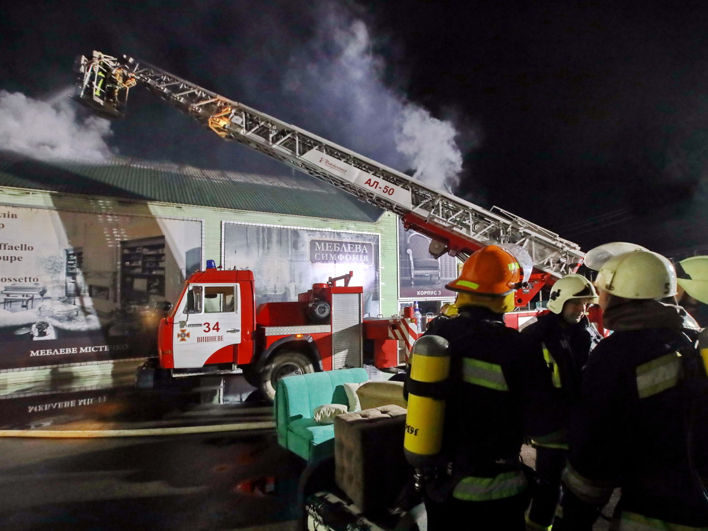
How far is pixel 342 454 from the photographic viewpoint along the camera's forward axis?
2.68 metres

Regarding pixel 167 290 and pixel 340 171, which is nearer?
pixel 340 171

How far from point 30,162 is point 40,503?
36.4 ft

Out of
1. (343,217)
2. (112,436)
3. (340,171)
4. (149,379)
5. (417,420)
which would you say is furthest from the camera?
(343,217)

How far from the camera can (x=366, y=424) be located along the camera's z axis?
8.45 ft

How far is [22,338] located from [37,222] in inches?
111

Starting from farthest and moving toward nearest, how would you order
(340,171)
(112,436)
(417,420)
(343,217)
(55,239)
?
(343,217) → (55,239) → (340,171) → (112,436) → (417,420)

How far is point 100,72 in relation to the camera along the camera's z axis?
9.54m

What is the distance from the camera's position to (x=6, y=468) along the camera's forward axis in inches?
183

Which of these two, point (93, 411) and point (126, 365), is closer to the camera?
point (93, 411)

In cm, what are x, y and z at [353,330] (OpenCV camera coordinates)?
(0, 133, 815)

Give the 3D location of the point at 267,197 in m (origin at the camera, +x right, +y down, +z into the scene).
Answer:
(-3.02, -2.37, 14.18)

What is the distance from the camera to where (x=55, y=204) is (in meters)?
10.4

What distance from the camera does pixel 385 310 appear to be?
49.3 ft

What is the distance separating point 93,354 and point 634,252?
1209cm

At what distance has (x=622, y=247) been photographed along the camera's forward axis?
270 centimetres

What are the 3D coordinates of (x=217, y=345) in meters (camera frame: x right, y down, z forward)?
(-2.37, 1.39, 7.08)

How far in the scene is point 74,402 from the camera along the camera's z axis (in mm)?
8052

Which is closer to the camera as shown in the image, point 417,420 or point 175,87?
point 417,420

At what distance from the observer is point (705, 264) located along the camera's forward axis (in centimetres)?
213

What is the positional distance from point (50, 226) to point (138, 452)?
7902 mm

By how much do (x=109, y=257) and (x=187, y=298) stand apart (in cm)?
530

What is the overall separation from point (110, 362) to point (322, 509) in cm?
1026
